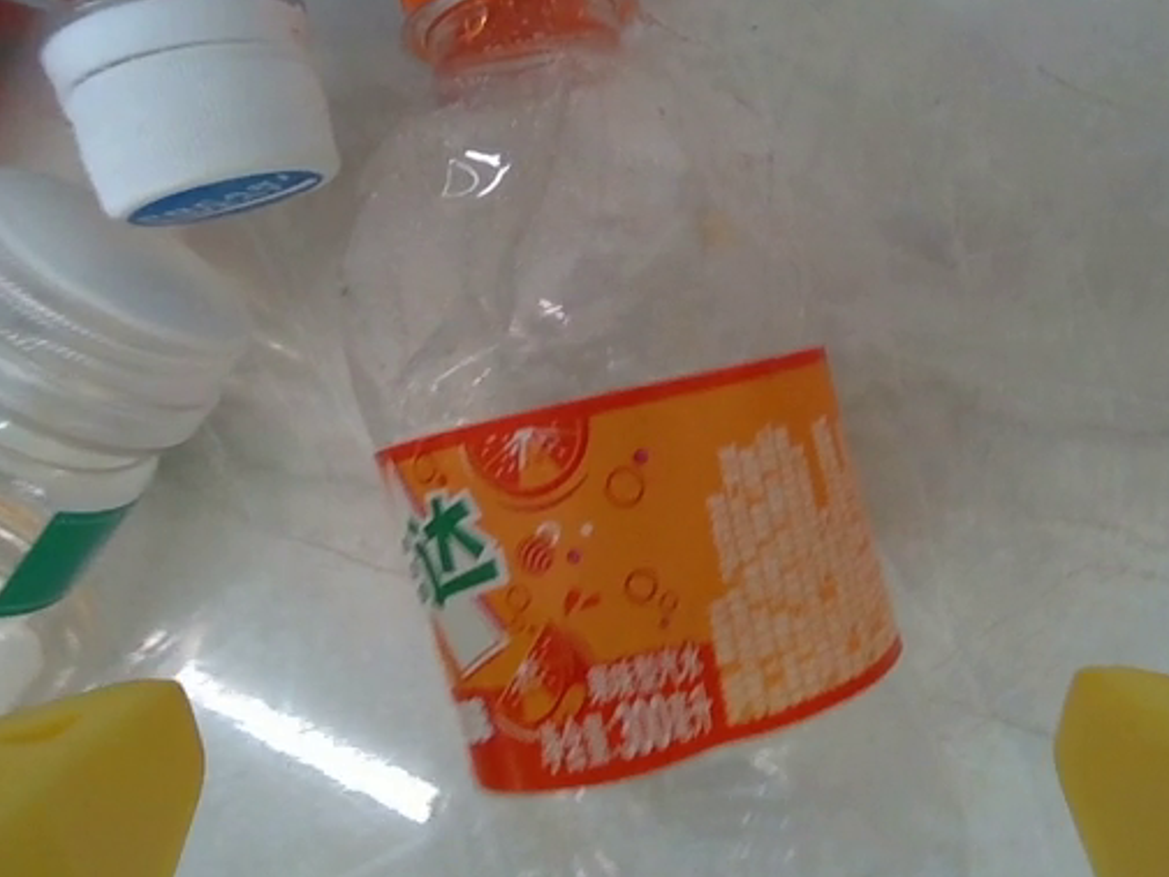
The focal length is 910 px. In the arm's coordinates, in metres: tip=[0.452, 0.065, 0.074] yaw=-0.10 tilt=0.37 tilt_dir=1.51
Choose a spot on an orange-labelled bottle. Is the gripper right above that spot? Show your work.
Orange-labelled bottle: at (633, 542)
Going straight down, the gripper lands at: (624, 705)
Gap right in the image ≈ 0.001 m
Gap up in the image ≈ 0.016 m
Image right, in the arm's axes = (cos(yaw), sin(yaw)) = (cos(-0.10), sin(-0.10)) = (0.995, -0.100)
Image up, in the arm's axes = (-sin(yaw), cos(yaw)) = (0.100, 0.995)
Move = gap right × image right + gap up × image up = 0.001 × (0.995, -0.100) + 0.016 × (0.100, 0.995) = (0.003, 0.016) m
New position = tip + move = (0.452, 0.065) + (0.003, 0.016) = (0.455, 0.081) m
Distance to move = √(0.003² + 0.016²) = 0.016 m
Lined up (within 0.02 m)? 0.016 < 0.02, so yes
